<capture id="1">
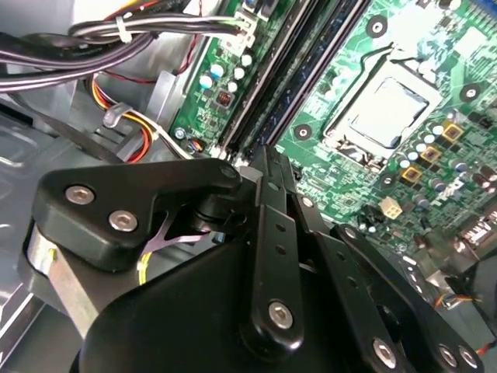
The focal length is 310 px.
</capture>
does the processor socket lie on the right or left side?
Right
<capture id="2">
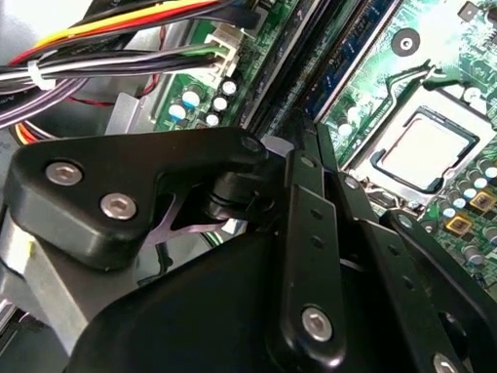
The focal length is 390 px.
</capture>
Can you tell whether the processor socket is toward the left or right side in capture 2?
Right
